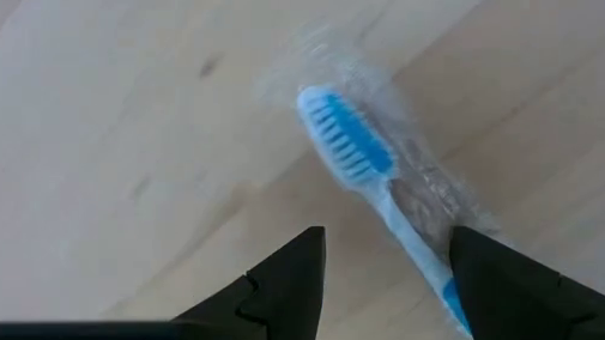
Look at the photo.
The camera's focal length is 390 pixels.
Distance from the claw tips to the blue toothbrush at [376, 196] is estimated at 1.2 cm.
